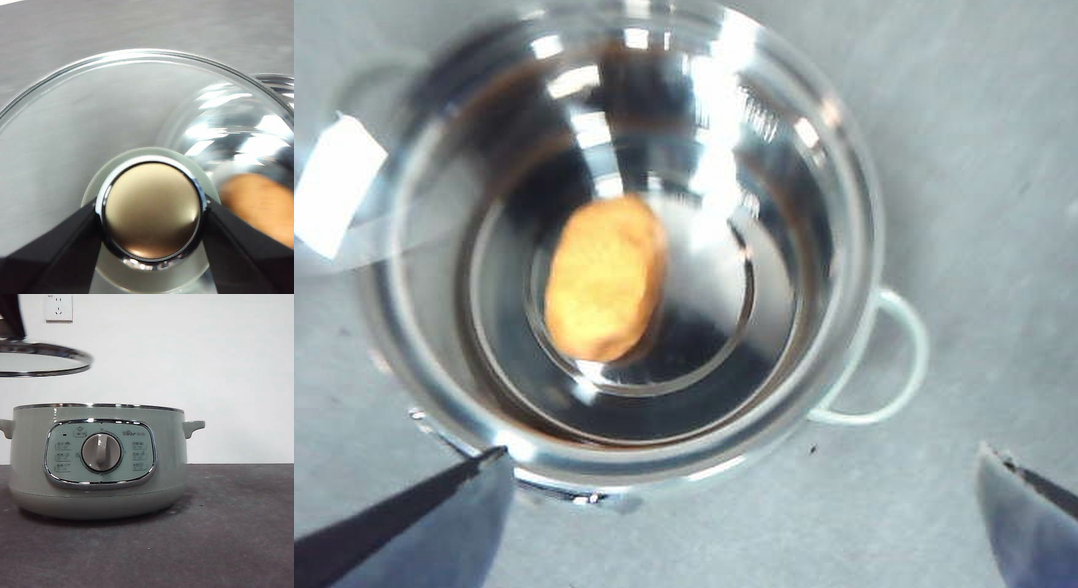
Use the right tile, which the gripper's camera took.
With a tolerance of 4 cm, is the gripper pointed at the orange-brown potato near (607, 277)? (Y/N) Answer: N
